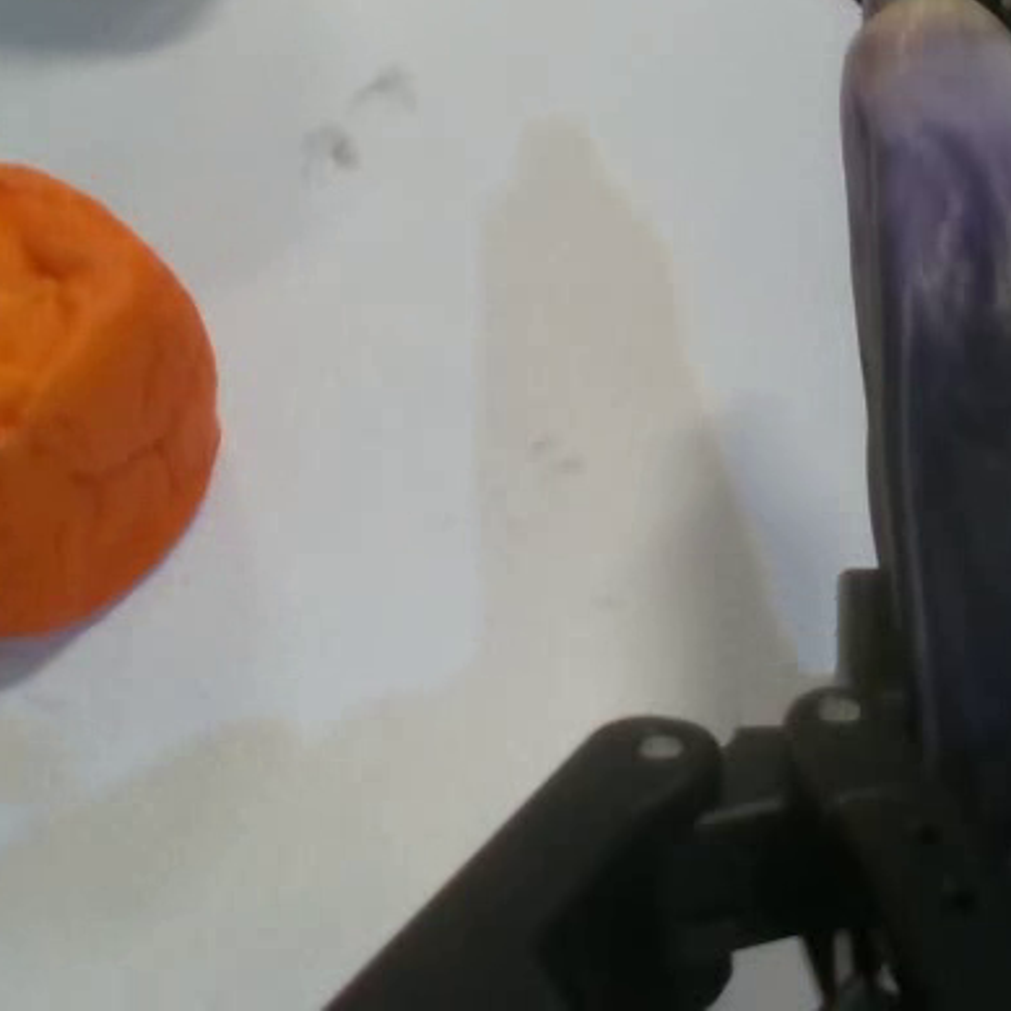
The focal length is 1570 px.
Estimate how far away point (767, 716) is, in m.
0.26
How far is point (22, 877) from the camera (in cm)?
22.1
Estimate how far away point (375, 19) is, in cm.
33.1
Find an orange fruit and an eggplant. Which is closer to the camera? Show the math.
Orange fruit: at (29, 398), depth ≈ 21.1 cm
Eggplant: at (1004, 518), depth ≈ 15.4 cm
Depths: 15.4 < 21.1
Closer to the camera: eggplant
